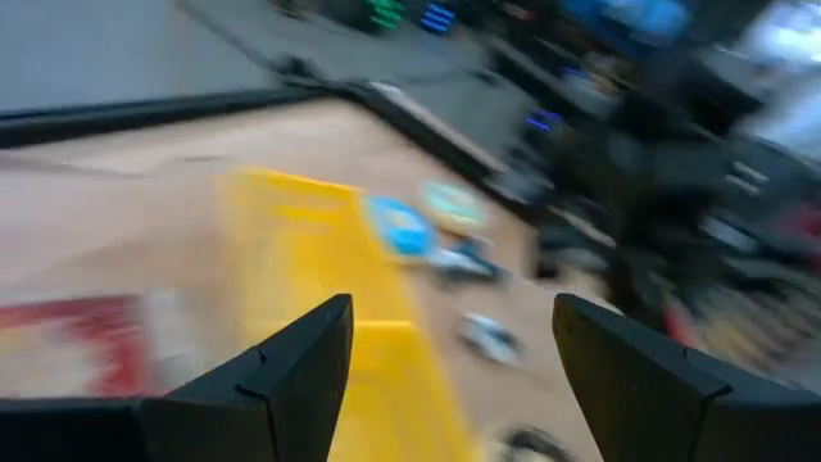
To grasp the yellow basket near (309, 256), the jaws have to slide left.
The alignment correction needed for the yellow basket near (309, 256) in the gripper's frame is 4.0 in to the left and 3.4 in down.
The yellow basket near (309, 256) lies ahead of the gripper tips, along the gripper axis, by 9.5 in.
